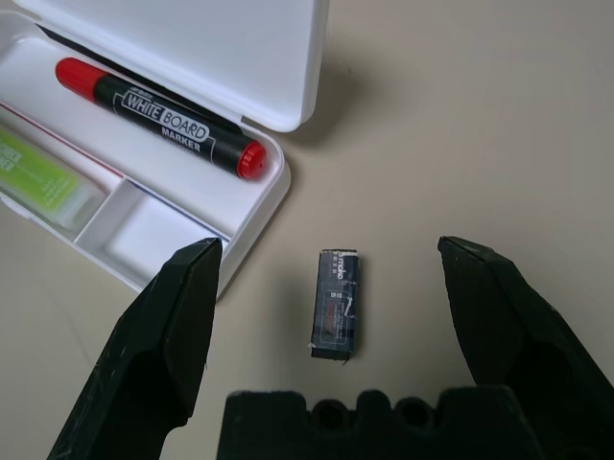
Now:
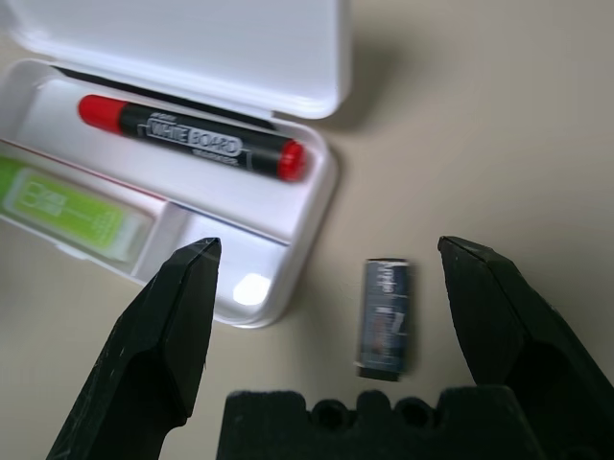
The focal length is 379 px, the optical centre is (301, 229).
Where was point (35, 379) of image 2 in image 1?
out of view
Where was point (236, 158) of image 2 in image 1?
[201, 145]
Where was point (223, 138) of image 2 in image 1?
[193, 123]
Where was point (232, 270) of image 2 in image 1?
hidden
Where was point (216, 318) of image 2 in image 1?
hidden
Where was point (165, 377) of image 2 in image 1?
on the gripper
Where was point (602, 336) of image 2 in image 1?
hidden
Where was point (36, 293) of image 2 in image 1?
out of view
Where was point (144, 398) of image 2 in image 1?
on the gripper
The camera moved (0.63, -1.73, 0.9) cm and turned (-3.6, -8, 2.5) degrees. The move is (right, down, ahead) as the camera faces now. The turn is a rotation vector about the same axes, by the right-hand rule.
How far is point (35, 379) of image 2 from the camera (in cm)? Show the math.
Match in image 1: out of view, so can't triangulate
Depth ~ 17.3 cm
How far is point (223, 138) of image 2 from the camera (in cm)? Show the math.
Match in image 1: (193, 123)
Lens distortion: small
Without the rotation = (193, 123) rotated by (3.6, 8, -2.5) degrees = (242, 104)
Shift in y = 104 - 138 = -34 px
Pixels from centre = 104 - 229 = -125 px
Depth = (focal length * move down - pixels from centre * move ahead) / shift = (379 * (-1.73) - (-125) * 0.9) / (-34) = (-655.67 - (-112.5)) / (-34) = -543.17 / (-34) = 16.0 cm
